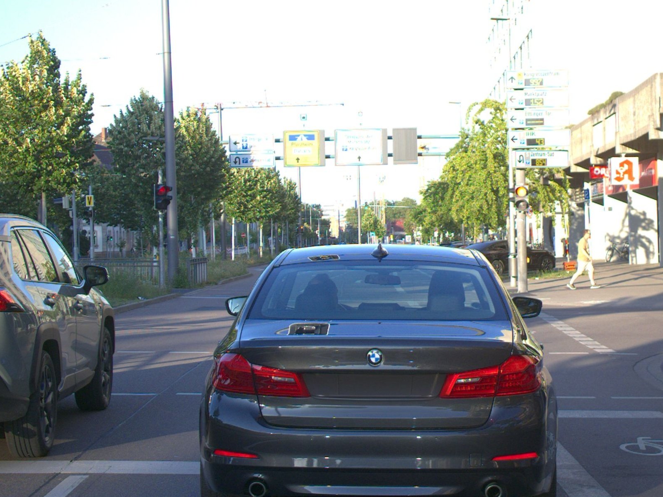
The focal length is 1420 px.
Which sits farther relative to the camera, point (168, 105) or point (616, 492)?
point (168, 105)

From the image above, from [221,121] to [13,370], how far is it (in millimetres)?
53833

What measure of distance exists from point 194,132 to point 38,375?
44.0 meters

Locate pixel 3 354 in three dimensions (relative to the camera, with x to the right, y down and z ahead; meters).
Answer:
(-2.02, 0.65, 8.79)

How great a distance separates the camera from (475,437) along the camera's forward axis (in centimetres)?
646

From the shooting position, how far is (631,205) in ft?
227

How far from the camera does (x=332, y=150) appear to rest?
74.5m

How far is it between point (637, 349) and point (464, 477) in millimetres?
13121

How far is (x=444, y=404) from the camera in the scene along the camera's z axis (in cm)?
650

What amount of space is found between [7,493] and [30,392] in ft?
2.81

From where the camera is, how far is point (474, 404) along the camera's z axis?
648 centimetres

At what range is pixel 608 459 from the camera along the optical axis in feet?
32.1

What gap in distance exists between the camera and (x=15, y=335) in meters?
8.93

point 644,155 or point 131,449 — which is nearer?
point 131,449

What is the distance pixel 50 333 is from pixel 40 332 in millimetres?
350

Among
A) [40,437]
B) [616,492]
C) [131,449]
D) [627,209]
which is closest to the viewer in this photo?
[616,492]

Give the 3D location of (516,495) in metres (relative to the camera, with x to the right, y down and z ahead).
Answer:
(0.84, 1.12, 6.46)

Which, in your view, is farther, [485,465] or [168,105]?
[168,105]

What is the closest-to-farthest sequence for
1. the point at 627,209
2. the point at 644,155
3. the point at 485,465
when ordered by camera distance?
the point at 485,465 < the point at 644,155 < the point at 627,209

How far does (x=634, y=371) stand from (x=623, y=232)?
5414 centimetres

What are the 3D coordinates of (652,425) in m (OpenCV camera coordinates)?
(2.64, 1.44, 11.66)

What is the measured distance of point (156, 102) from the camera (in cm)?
5193

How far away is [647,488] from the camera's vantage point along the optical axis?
864 centimetres
